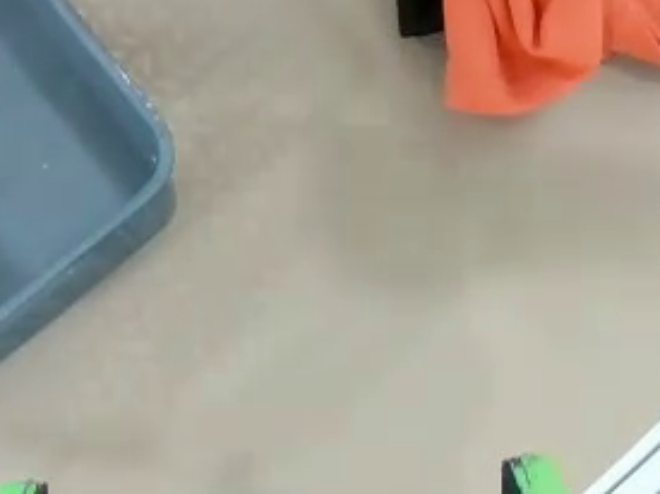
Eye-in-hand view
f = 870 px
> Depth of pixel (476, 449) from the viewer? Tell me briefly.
47.0 centimeters or so.
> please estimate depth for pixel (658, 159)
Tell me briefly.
49.5 centimeters.
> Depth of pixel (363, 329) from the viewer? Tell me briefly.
Roughly 47.3 centimeters from the viewpoint.
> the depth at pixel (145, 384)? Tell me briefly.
The depth is 46.2 centimeters.
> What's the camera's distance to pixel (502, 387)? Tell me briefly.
About 47.5 centimeters.
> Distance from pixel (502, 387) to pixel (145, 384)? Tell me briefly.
It comes to 19.7 centimeters.
